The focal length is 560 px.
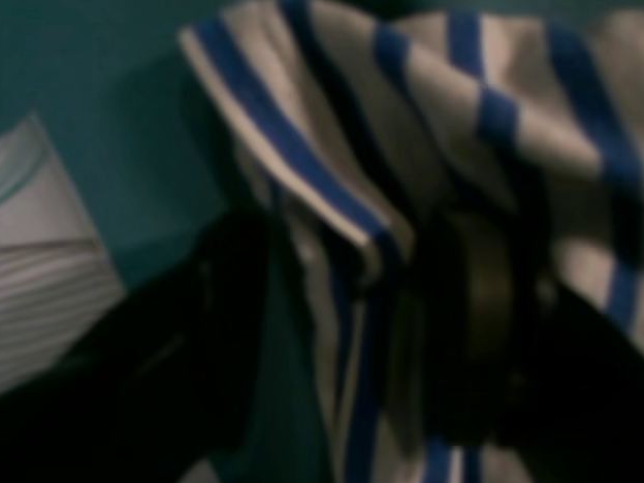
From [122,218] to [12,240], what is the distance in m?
0.025

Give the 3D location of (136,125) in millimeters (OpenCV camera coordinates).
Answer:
(-38, -23, 121)

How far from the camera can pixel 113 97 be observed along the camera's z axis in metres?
0.122

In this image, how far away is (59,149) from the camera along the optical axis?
12.4cm

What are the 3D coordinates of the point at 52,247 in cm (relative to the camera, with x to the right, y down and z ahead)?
(-5.6, 0.2, 12.3)

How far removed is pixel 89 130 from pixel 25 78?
0.65 inches

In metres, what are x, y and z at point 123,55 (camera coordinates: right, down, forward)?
(-0.040, -0.037, 0.121)

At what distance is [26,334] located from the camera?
12.4 centimetres

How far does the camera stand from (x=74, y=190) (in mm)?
123

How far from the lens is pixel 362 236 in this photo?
0.332ft

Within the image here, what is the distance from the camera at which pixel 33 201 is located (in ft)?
0.410

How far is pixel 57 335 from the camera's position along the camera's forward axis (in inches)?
4.85

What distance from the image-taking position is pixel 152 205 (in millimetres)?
120

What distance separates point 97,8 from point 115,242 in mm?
46

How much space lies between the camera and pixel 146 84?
12.1 centimetres
